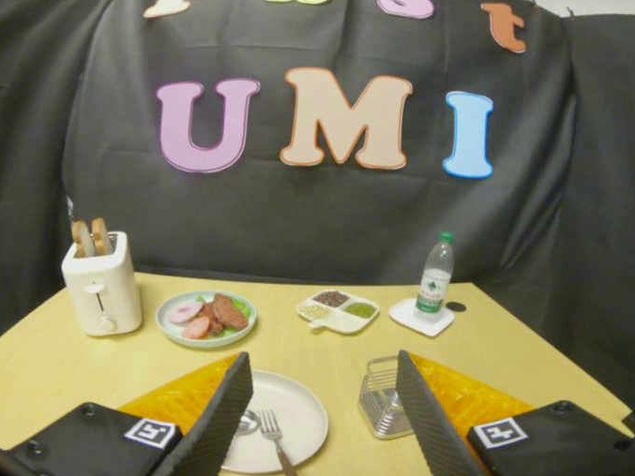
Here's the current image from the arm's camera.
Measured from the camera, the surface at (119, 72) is 0.683 m away.
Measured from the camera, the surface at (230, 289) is 0.777 m away.
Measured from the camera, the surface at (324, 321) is 0.625 m away.
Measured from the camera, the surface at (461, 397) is 0.088 m away.
